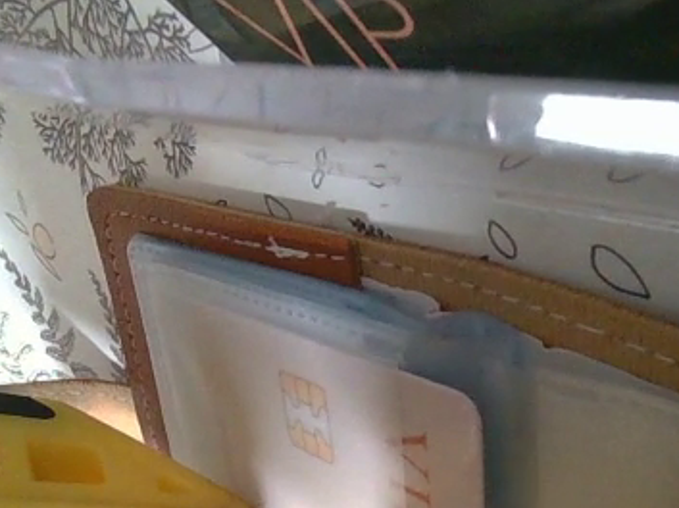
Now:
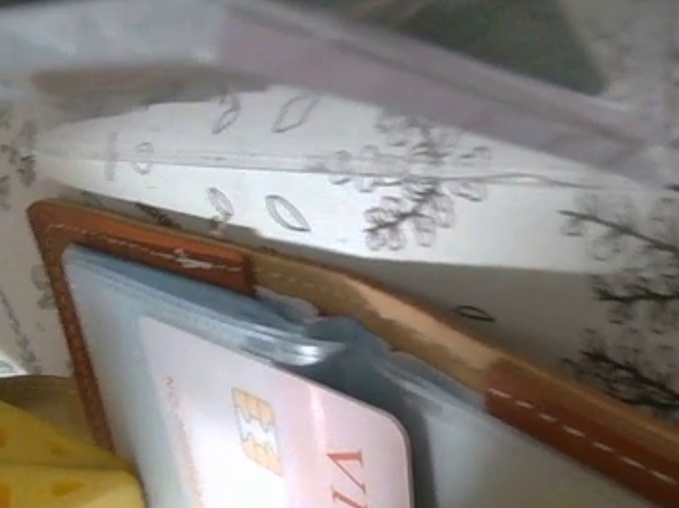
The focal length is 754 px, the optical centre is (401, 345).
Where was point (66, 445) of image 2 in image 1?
[204, 495]
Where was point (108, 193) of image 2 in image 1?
[308, 202]
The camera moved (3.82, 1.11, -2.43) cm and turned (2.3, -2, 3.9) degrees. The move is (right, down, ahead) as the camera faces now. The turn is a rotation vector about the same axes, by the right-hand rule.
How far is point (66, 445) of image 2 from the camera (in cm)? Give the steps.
Same point in image 1: (204, 495)
Lens distortion: small
With the camera's turn undone = (204, 495) rotated by (-2.3, 2, -3.9) degrees = (242, 538)
Disparity in x = 242 - 66 = 176 px
Pixels from centre = 242 - 401 = -159 px
Depth = (focal length * move right - pixels from centre * move ahead) / disparity = (754 * 3.82 - (-159) * (-2.43)) / 176 = (2880.28 - 386.37) / 176 = 2493.91 / 176 = 14.2 cm
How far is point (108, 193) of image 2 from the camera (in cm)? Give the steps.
Same point in image 1: (308, 202)
Lens distortion: small
With the camera's turn undone = (308, 202) rotated by (-2.3, 2, -3.9) degrees = (327, 239)
Disparity in x = 327 - 108 = 219 px
Pixels from centre = 327 - 401 = -74 px
Depth = (focal length * move right - pixels from centre * move ahead) / disparity = (754 * 3.82 - (-74) * (-2.43)) / 219 = (2880.28 - 179.82) / 219 = 2700.46 / 219 = 12.3 cm
